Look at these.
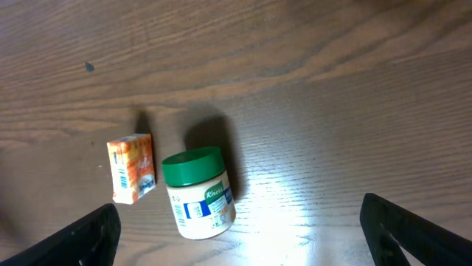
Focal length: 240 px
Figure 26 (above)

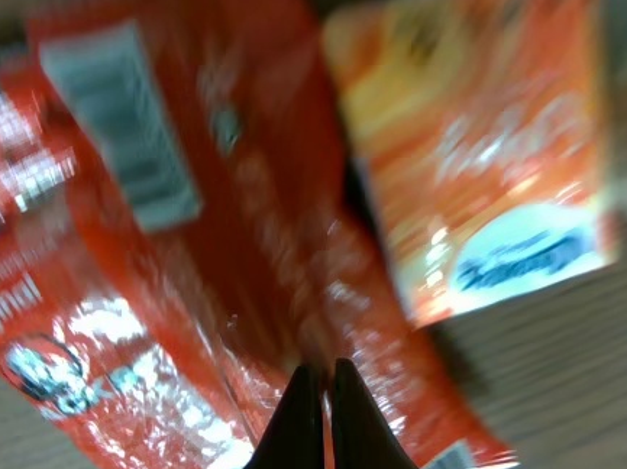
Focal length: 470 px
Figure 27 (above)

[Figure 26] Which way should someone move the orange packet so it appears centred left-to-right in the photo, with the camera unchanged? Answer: Right.
